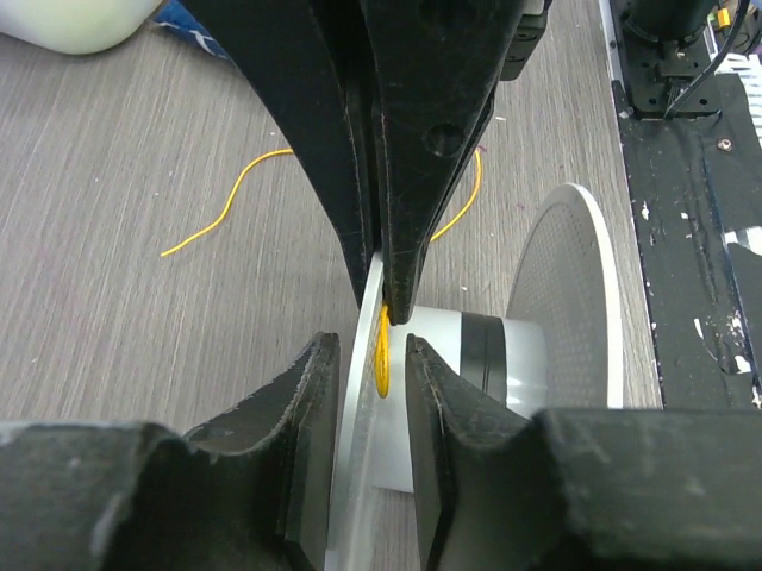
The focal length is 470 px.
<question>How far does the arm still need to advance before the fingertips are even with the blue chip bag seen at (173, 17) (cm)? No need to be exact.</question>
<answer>Looks like 39 centimeters.</answer>
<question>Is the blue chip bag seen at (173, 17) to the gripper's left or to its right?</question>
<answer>Easy: left.</answer>
